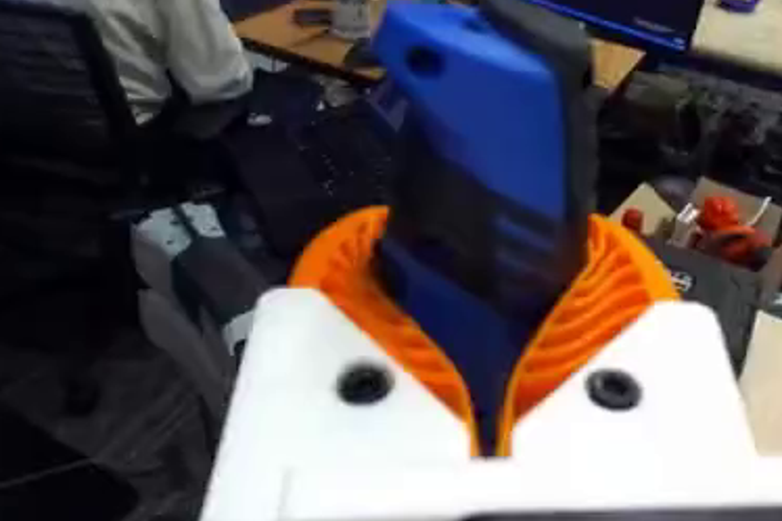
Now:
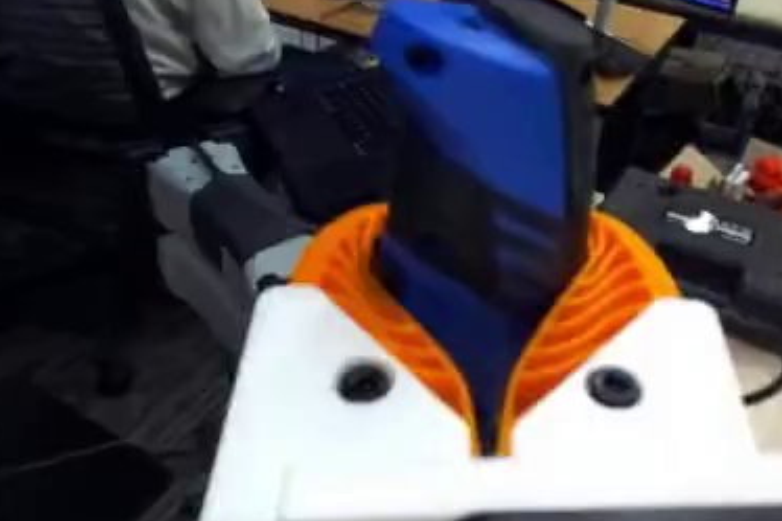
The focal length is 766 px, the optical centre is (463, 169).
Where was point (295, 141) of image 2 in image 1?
[267, 180]
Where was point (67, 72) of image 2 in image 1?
[42, 99]
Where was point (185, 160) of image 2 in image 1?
[165, 222]
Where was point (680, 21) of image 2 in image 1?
[640, 54]
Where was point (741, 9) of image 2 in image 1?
[697, 43]
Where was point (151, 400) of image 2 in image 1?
[118, 420]
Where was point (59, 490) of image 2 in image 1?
[25, 510]
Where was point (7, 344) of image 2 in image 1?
out of view
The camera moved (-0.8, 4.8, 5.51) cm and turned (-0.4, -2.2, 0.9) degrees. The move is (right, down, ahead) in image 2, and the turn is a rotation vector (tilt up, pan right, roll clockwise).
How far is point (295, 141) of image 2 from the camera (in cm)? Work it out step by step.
Match in image 1: (267, 180)
Lens distortion: small
Without the rotation = (267, 180) rotated by (0.4, 2.2, -0.9) degrees = (298, 177)
Shift in y = 177 - 141 = 36 px
Pixels from centre = 177 - 169 = 8 px
Depth = (focal length × move down - pixels from centre × move ahead) / shift = (766 × 4.8 - 8 × 5.51) / 36 = (3676.8 - 44.08) / 36 = 3632.72 / 36 = 100.9 cm
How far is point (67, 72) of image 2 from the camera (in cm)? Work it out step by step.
Match in image 1: (42, 99)
Lens distortion: small
Without the rotation = (42, 99) rotated by (0.4, 2.2, -0.9) degrees = (78, 101)
Shift in y = 101 - 72 = 29 px
Pixels from centre = 101 - 169 = -68 px
Depth = (focal length × move down - pixels from centre × move ahead) / shift = (766 × 4.8 - (-68) × 5.51) / 29 = (3676.8 - (-374.68)) / 29 = 4051.48 / 29 = 139.7 cm
